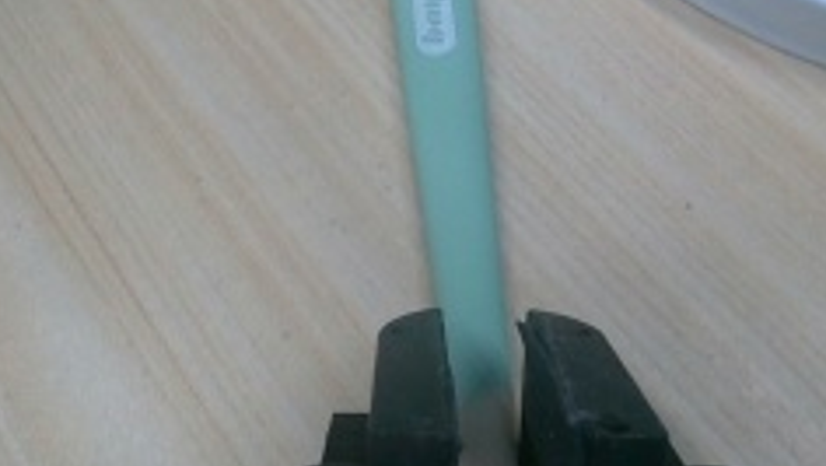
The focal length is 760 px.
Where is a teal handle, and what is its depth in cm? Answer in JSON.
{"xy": [432, 1], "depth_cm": 13.9}
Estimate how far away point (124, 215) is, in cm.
13.6
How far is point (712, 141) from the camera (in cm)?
13.2
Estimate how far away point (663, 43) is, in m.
0.140
